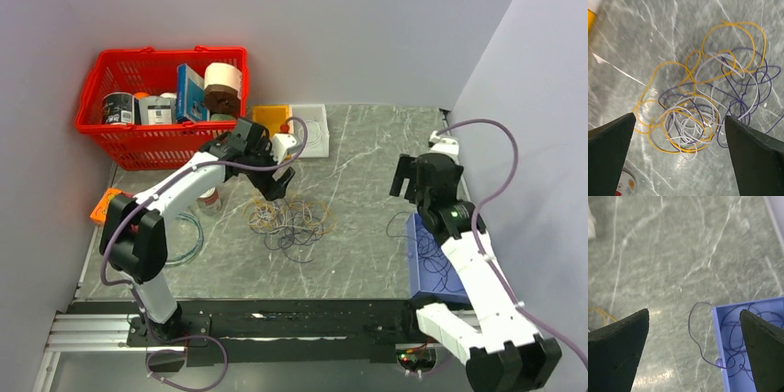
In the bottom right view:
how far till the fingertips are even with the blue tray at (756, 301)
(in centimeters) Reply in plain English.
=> I'd say 10.8 centimetres.
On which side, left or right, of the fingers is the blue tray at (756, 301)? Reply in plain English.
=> Right!
